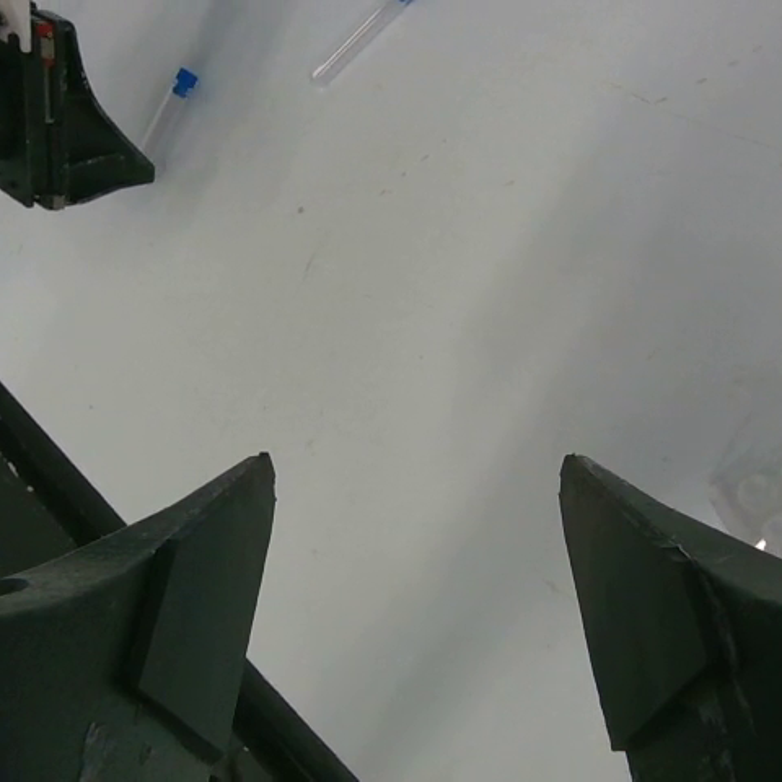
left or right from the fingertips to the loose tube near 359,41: Left.
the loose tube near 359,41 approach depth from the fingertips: 33 cm.
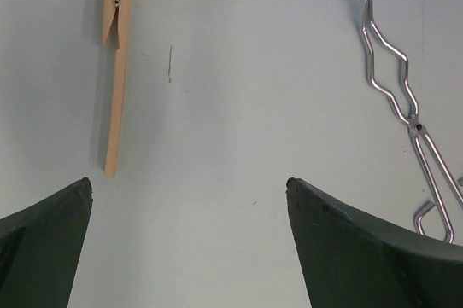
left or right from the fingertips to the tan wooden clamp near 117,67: Left.
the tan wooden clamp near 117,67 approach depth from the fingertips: 10 cm.
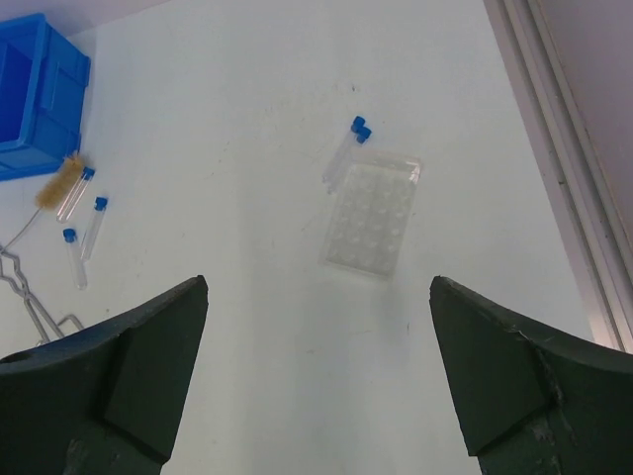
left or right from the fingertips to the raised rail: Right.
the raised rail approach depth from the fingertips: 25 cm.
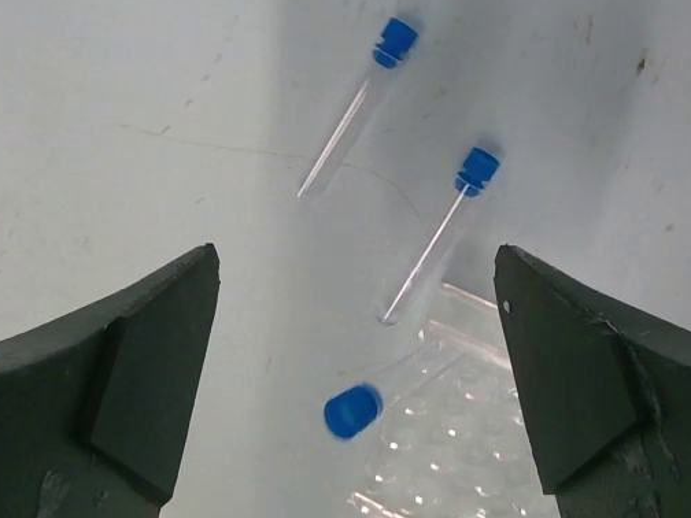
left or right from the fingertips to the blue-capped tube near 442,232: Right.
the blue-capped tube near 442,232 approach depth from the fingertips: 5 cm.
